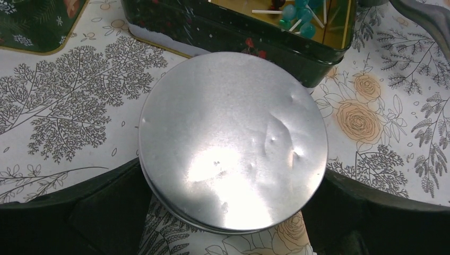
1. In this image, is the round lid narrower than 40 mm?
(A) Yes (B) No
(B) No
